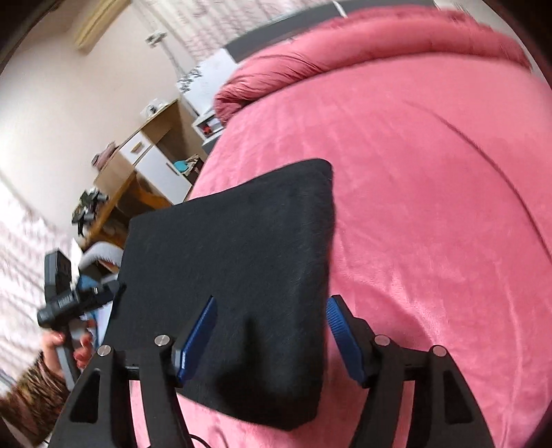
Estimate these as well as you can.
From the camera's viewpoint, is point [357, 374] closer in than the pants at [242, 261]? yes
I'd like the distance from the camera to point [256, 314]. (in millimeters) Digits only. 156
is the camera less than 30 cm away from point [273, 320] yes
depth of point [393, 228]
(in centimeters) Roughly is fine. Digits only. 17
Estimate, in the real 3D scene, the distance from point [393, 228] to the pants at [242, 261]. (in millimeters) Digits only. 139
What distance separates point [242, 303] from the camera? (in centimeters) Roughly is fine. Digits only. 17
